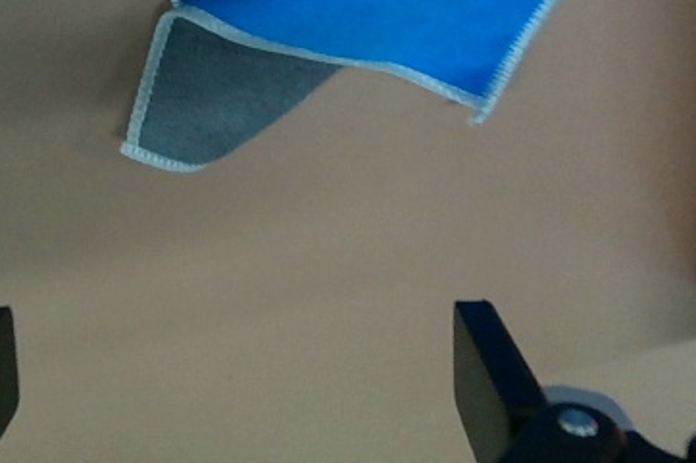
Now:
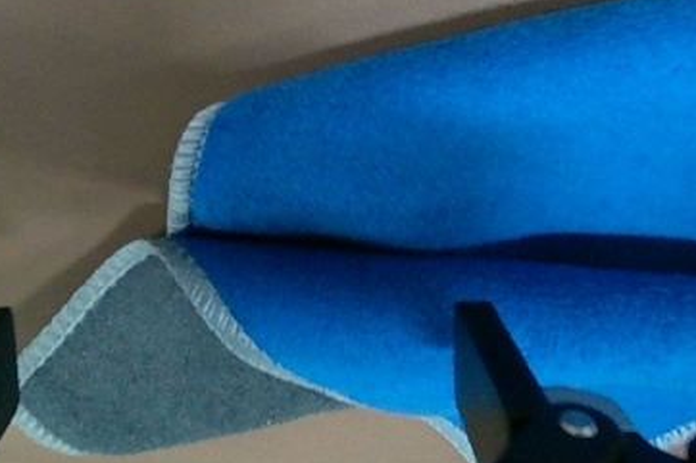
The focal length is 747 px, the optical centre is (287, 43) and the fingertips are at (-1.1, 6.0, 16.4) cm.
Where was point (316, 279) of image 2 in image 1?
out of view
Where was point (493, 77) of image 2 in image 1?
out of view
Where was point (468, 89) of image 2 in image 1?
out of view
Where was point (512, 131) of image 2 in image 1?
out of view
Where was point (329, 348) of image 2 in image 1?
[294, 22]
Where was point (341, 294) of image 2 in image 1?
out of view
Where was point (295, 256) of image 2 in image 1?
out of view
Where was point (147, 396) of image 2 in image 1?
[210, 113]
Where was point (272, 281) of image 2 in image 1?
[243, 1]
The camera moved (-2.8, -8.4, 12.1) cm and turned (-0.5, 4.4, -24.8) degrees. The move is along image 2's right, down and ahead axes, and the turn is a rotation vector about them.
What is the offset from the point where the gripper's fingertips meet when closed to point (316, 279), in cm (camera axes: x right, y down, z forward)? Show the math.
In image 1: out of view, so can't triangulate
Depth by eye ≈ 16.3 cm
Right of the camera = (x - centre x) × depth / focal length = (316 - 287) × 16.3 / 747 = 0.6 cm
Down from the camera = (y - centre y) × depth / focal length = (279 - 43) × 16.3 / 747 = 5.1 cm
Offset = (right, down, depth) - fingertips = (0.6, 5.1, 16.3) - (-1.1, 6.0, 16.4) = (1.7, -0.9, -0.1) cm
Would closing now pinch that exact spot? yes
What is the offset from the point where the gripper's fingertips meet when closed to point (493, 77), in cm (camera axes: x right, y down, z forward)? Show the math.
In image 1: out of view, so can't triangulate
Depth by eye ≈ 14.8 cm
Right of the camera = (x - centre x) × depth / focal length = (493 - 287) × 14.8 / 747 = 4.1 cm
Down from the camera = (y - centre y) × depth / focal length = (77 - 43) × 14.8 / 747 = 0.7 cm
Offset = (right, down, depth) - fingertips = (4.1, 0.7, 14.8) - (-1.1, 6.0, 16.4) = (5.2, -5.3, -1.6) cm
Would closing now pinch that exact spot? no
